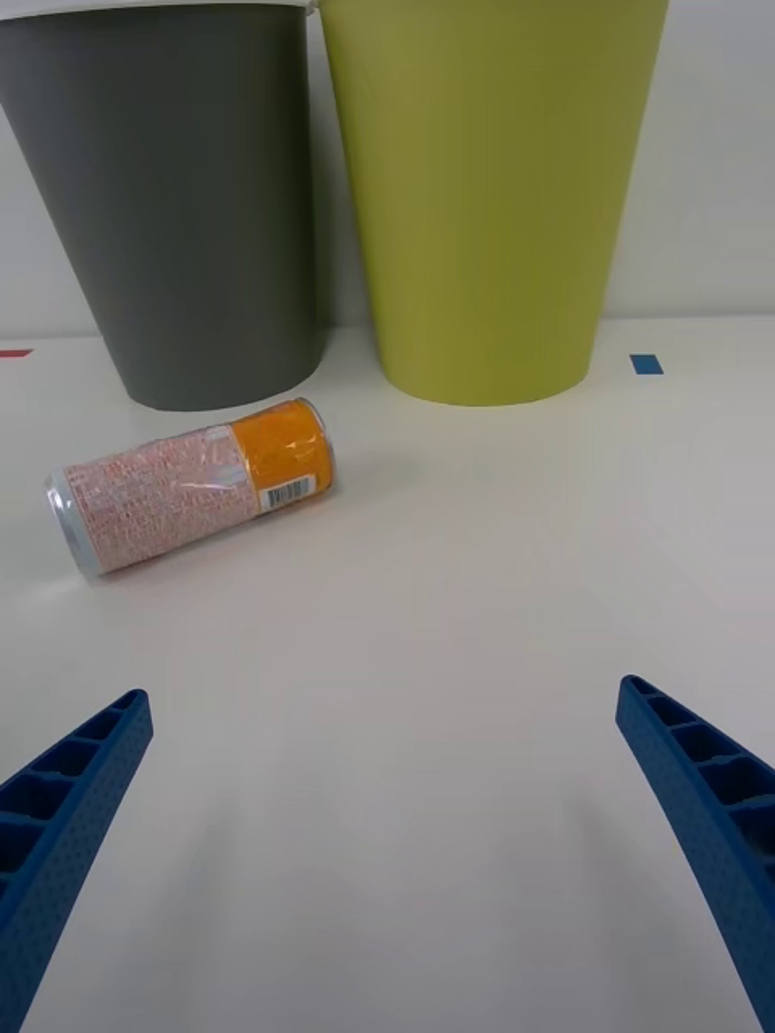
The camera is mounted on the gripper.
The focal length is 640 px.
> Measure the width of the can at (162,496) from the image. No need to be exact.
My estimate is 50 millimetres.
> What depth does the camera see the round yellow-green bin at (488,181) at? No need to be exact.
About 343 millimetres.
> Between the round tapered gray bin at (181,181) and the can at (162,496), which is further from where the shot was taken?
The more distant is the round tapered gray bin.
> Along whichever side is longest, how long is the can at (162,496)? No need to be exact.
My estimate is 131 millimetres.
